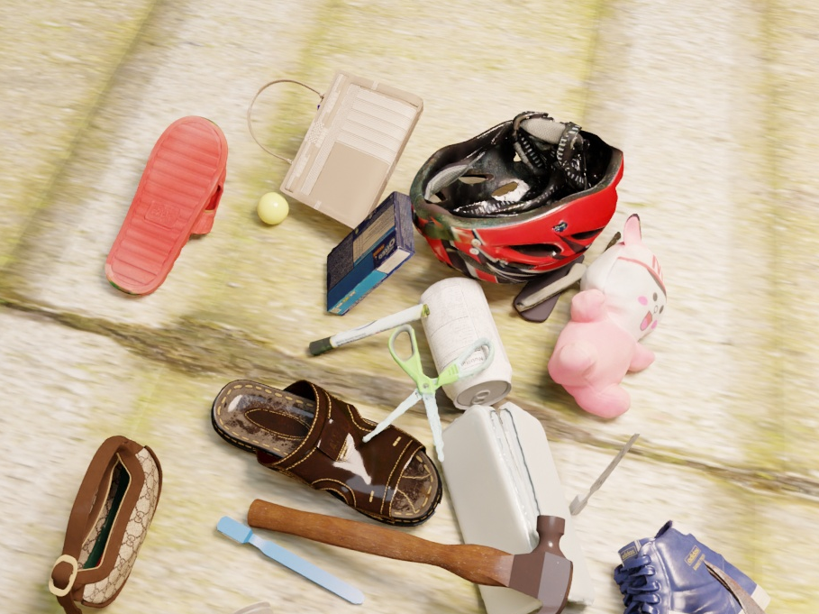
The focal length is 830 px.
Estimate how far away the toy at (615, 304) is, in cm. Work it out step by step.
Edge pixels: (638, 216), (570, 394)
Real span parallel to the image plane ≈ 21.4 cm
Span in pixels = √((638 − 570)² + (394 − 216)²) = 191 px
Depth = focal length × real span / span in pixels = 830 × 21.4 / 191 = 93.0 cm
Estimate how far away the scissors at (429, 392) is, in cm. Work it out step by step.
Edge pixels: (474, 342), (442, 461)
Real span parallel to the image plane ≈ 12.7 cm
Span in pixels = √((474 − 442)² + (461 − 342)²) = 123 px
Depth = focal length × real span / span in pixels = 830 × 12.7 / 123 = 85.7 cm
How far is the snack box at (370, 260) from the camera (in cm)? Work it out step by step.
Edge pixels: (326, 296), (412, 214)
Real span parallel to the image plane ≈ 13.6 cm
Span in pixels = √((412 − 326)² + (296 − 214)²) = 119 px
Depth = focal length × real span / span in pixels = 830 × 13.6 / 119 = 94.9 cm
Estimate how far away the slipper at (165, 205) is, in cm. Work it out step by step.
Edge pixels: (209, 119), (136, 295)
Real span parallel to the image plane ≈ 23.8 cm
Span in pixels = √((209 − 136)² + (295 − 119)²) = 191 px
Depth = focal length × real span / span in pixels = 830 × 23.8 / 191 = 103.4 cm
